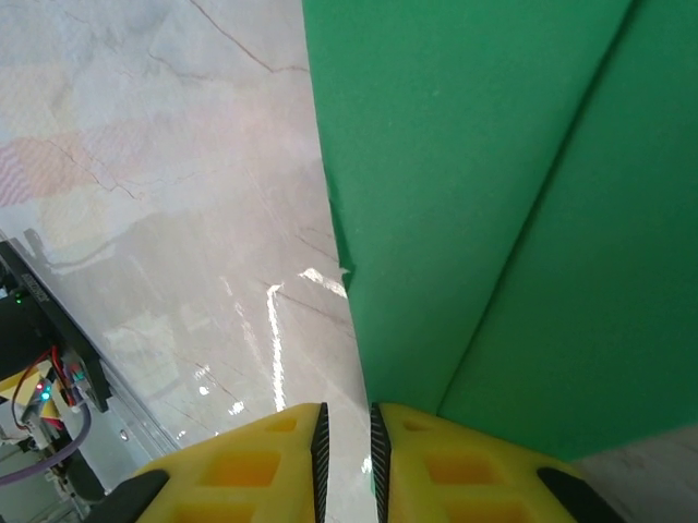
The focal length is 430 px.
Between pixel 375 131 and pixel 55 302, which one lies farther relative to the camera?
pixel 55 302

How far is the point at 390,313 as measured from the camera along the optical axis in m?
0.079

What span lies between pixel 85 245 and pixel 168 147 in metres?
0.129

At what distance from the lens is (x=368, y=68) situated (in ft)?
0.205

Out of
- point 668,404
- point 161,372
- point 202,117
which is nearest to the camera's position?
point 668,404

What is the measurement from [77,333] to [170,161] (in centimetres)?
26.5

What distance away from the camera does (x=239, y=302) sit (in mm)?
119

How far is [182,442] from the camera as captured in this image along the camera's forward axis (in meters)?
0.234

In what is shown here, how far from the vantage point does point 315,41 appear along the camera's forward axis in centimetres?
6.7

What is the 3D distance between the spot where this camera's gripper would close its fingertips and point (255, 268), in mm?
43

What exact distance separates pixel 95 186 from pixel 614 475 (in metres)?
0.180

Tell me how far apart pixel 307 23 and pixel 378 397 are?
0.236 feet

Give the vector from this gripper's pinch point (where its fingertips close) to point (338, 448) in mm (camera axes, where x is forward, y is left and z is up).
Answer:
(21, 3, -14)

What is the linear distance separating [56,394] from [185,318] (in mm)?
329

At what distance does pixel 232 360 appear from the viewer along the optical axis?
0.139m

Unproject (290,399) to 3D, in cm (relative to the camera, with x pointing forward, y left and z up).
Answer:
(12.2, 1.5, -3.9)

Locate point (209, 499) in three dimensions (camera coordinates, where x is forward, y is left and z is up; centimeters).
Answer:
(5.7, 1.8, -3.2)

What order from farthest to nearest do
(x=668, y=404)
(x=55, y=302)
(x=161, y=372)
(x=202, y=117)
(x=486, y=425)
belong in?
(x=55, y=302), (x=161, y=372), (x=202, y=117), (x=486, y=425), (x=668, y=404)

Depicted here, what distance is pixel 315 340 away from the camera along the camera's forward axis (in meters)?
0.100

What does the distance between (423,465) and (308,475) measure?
0.057 feet

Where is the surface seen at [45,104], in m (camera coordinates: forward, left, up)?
(0.166, 0.117, 0.062)

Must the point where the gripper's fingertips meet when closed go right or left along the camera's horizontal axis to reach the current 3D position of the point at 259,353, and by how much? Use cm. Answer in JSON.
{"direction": "left", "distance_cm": 2.6}

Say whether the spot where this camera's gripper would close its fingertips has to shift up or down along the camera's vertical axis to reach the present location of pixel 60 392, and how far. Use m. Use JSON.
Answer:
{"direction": "down", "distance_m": 0.080}

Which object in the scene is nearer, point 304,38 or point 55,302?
point 304,38

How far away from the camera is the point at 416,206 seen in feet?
0.216

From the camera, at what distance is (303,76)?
0.071 meters
